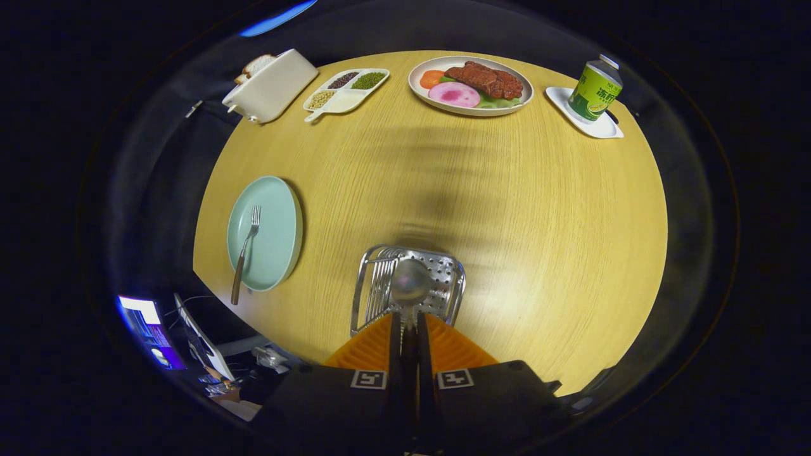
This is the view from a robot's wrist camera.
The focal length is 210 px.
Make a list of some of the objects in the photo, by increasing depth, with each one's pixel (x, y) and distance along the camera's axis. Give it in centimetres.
1. pink ham slice: [453, 93]; 23.7 cm
2. teal plate: [272, 254]; 28.5 cm
3. white divided tray: [345, 99]; 28.9 cm

